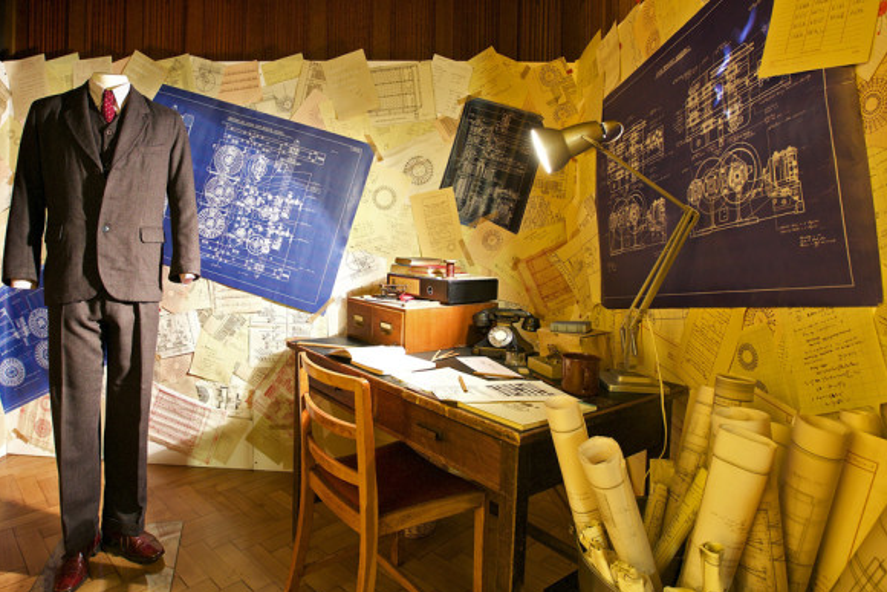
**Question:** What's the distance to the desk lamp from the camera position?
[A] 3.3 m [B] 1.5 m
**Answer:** [B] 1.5 m

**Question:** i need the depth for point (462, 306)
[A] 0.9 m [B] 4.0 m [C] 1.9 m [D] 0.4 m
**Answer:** [C] 1.9 m

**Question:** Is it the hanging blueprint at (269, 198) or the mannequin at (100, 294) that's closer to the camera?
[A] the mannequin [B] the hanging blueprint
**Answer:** [A] the mannequin

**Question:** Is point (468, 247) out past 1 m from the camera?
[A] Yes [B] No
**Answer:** [A] Yes

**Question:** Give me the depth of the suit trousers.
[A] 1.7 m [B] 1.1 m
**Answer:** [A] 1.7 m

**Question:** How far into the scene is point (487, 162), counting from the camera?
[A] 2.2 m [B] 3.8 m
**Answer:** [A] 2.2 m

